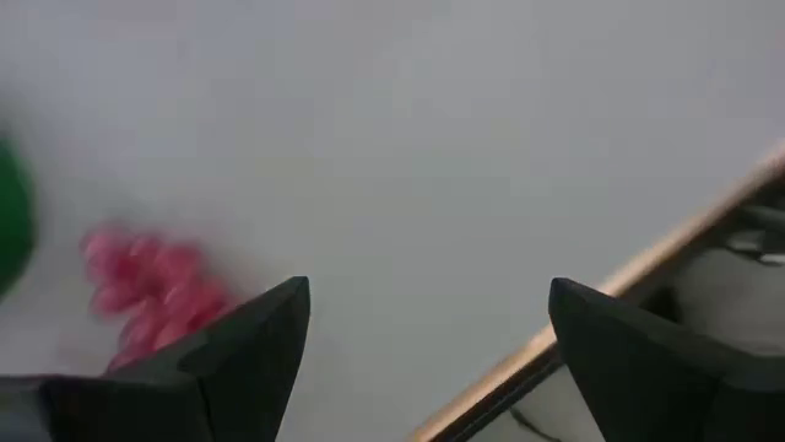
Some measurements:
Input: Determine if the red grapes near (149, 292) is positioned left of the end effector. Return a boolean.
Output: True
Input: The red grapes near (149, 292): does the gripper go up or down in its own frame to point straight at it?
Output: down
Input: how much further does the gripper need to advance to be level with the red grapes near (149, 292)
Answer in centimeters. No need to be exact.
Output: 7
